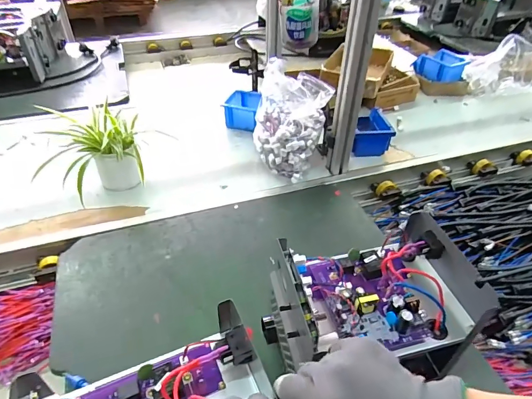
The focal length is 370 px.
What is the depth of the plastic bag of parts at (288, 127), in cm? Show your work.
Endpoints: (305, 72), (273, 172)
True size ≈ 24.0 cm
Apparent size = √((305 - 273)² + (172 - 72)²) = 105 px
Depth = focal length × true size / apparent size = 370 × 24.0 / 105 = 84.6 cm
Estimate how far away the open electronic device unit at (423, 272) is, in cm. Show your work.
Endpoints: (271, 297), (498, 299)
True size ≈ 26.8 cm
Apparent size = √((498 - 271)² + (299 - 297)²) = 227 px
Depth = focal length × true size / apparent size = 370 × 26.8 / 227 = 43.7 cm
